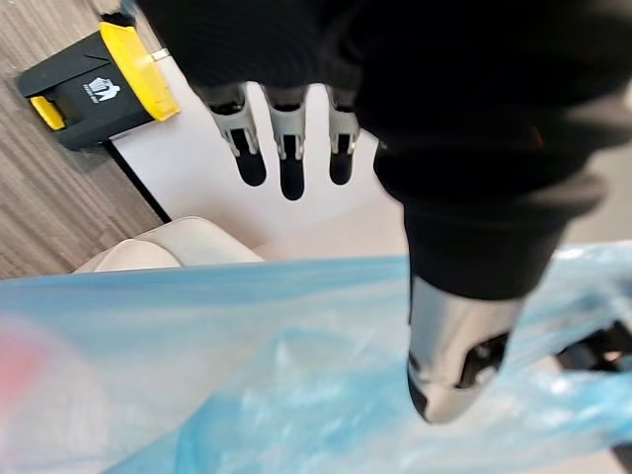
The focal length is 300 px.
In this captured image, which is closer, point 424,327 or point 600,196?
point 600,196

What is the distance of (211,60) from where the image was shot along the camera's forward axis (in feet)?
0.218

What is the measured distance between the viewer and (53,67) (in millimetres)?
918

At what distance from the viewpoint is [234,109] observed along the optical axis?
0.128m

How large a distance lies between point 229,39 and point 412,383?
9.2 cm

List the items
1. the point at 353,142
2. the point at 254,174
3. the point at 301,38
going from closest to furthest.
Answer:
the point at 301,38
the point at 353,142
the point at 254,174

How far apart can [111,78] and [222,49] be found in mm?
1206

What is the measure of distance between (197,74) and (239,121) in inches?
2.86

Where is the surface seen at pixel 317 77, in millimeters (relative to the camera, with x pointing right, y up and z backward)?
(-2, 37, -65)

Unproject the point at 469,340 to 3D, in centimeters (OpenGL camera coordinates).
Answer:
(3.1, -2.0, -6.3)

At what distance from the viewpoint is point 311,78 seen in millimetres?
66

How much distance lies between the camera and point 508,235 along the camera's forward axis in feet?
0.157

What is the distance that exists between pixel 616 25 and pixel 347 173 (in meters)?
0.139

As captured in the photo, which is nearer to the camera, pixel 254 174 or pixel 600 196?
pixel 600 196

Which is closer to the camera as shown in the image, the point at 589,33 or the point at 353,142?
the point at 589,33

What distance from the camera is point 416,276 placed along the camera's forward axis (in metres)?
0.065

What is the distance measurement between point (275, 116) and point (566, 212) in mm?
128

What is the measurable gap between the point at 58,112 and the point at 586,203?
1417mm

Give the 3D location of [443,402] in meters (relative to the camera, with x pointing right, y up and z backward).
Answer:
(0.031, -0.040, -0.077)

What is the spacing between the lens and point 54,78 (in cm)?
93.5

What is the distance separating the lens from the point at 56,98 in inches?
38.09

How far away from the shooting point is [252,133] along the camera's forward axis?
158mm

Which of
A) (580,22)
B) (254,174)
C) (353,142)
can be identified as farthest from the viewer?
(254,174)
